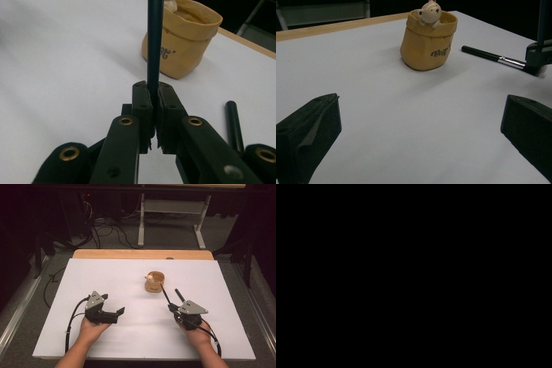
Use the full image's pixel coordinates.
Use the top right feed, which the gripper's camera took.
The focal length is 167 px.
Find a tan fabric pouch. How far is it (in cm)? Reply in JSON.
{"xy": [429, 42], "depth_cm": 24.3}
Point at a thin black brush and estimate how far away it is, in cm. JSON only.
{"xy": [487, 54], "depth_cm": 32.8}
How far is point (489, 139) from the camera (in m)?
0.189
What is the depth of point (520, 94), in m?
0.259
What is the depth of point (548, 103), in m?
0.250
